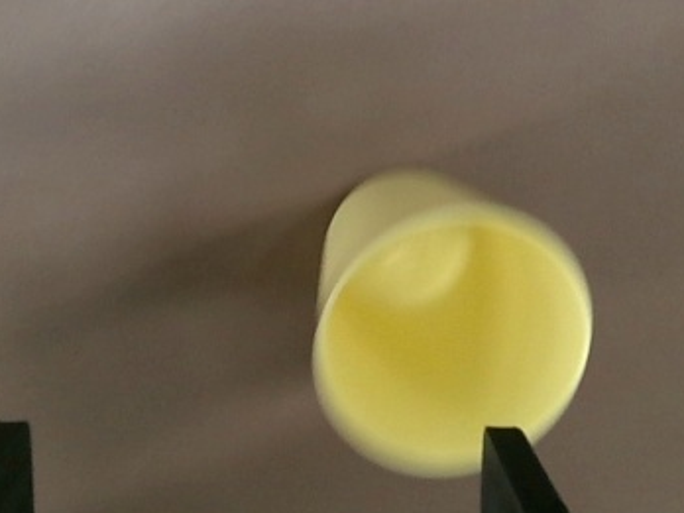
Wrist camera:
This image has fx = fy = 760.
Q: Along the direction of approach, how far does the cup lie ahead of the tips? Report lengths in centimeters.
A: 10.9
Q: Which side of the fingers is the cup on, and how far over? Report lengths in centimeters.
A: 6.2 to the right
